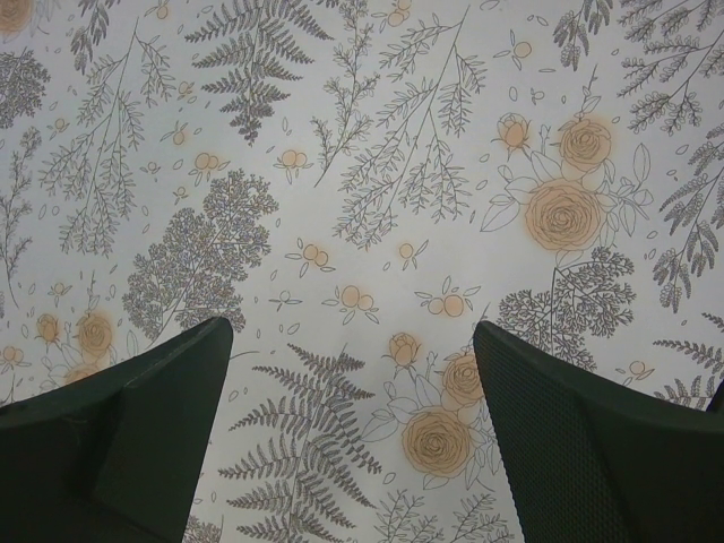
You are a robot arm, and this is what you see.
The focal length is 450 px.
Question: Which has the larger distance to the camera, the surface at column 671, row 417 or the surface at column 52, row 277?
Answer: Looks like the surface at column 52, row 277.

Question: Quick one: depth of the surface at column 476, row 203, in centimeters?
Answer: 25.4 centimeters from the camera.

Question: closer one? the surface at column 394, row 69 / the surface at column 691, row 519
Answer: The surface at column 691, row 519 is closer.

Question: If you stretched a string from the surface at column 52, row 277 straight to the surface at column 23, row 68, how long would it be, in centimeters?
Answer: ~15.5 centimeters

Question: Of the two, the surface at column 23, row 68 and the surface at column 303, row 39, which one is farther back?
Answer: The surface at column 23, row 68 is more distant.

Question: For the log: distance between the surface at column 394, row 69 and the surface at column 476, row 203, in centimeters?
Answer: Around 9.5 centimeters, point to point.

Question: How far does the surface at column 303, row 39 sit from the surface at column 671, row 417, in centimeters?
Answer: 28.1 centimeters

